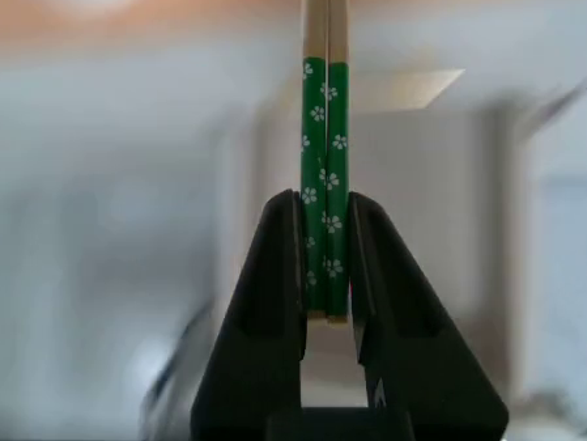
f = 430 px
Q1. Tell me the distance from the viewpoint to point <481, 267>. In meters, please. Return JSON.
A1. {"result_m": 0.589}

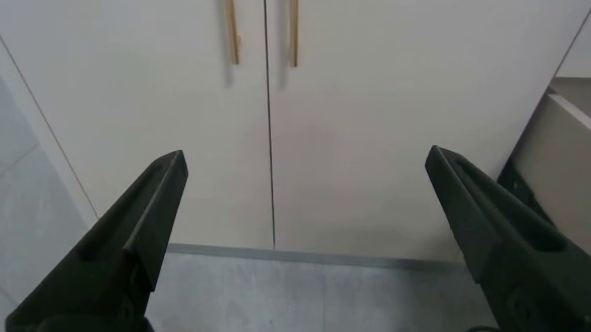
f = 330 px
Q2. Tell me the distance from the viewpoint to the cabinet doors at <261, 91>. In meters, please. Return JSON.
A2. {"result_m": 0.490}

